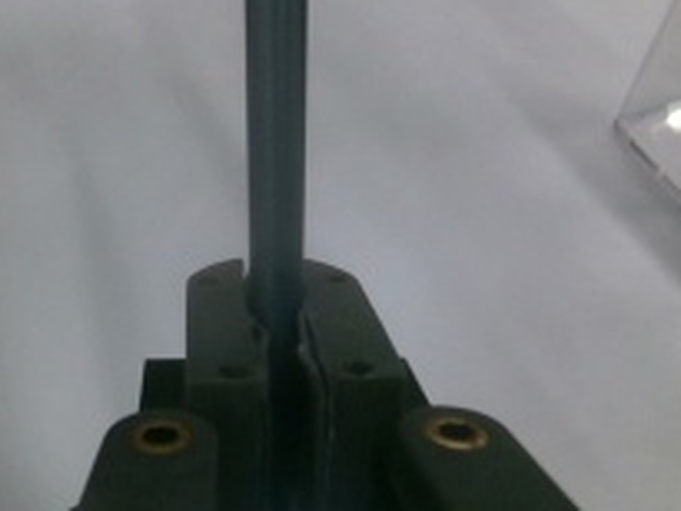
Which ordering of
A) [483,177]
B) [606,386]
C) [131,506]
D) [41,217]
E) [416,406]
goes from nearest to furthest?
[131,506]
[416,406]
[606,386]
[41,217]
[483,177]

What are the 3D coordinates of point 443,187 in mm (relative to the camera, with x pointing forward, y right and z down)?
(249, 32, -22)

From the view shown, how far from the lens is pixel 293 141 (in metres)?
0.080

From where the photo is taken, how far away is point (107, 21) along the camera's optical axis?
29.8 cm

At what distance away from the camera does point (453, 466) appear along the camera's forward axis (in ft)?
0.221

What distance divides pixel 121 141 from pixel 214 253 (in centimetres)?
6.4

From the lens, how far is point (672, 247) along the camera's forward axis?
238mm

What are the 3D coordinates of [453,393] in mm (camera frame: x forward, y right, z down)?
(202, 29, 37)

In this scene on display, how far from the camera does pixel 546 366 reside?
20.9cm

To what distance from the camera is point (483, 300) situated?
221 mm

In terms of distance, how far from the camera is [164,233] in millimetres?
229

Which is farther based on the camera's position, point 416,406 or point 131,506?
point 416,406

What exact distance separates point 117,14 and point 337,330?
261mm

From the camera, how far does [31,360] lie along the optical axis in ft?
0.648

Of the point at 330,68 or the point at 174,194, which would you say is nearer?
the point at 174,194

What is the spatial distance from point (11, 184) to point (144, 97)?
0.202 ft

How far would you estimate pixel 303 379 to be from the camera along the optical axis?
0.279 ft

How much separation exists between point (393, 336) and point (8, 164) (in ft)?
0.487

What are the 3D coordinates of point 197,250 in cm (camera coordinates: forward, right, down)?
(22.6, -4.6, -0.2)

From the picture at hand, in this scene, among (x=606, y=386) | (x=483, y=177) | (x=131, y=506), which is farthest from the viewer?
(x=483, y=177)

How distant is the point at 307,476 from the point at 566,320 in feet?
0.499

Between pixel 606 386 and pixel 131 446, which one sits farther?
pixel 606 386

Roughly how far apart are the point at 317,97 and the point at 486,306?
104 millimetres
